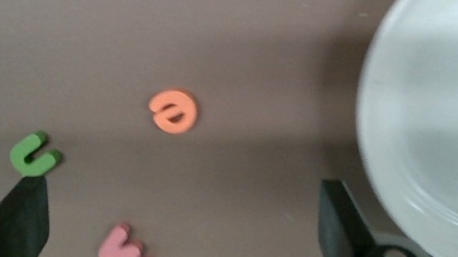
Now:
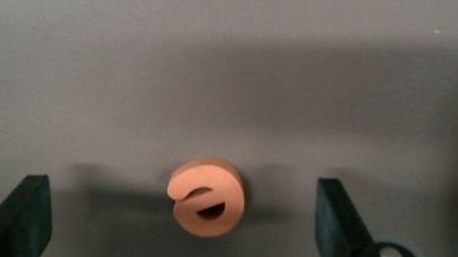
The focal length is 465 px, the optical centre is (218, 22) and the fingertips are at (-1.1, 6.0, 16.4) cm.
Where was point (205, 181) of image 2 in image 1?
[173, 101]
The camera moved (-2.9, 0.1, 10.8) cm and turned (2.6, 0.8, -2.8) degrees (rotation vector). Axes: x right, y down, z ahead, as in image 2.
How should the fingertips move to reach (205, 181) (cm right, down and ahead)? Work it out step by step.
In image 1: (173, 101)
Lens distortion: small
Without the rotation = (173, 101) rotated by (-2.6, -0.8, 2.8) degrees = (162, 121)
Disparity in y = 121 - 181 = -60 px
Pixels from centre = 121 - 22 = 99 px
Depth = (focal length * move down - pixels from centre * move ahead) / disparity = (465 * 0.1 - 99 * 10.8) / (-60) = (46.5 - 1069.2) / (-60) = -1022.7 / (-60) = 17.0 cm
Right of the camera = (x - centre x) * depth / focal length = (205 - 218) * 17.0 / 465 = -0.5 cm
Down from the camera = (y - centre y) * depth / focal length = (181 - 22) * 17.0 / 465 = 5.8 cm
Offset = (right, down, depth) - fingertips = (-0.5, 5.8, 17.0) - (-1.1, 6.0, 16.4) = (0.6, -0.2, 0.6) cm
Between the fingers? maybe
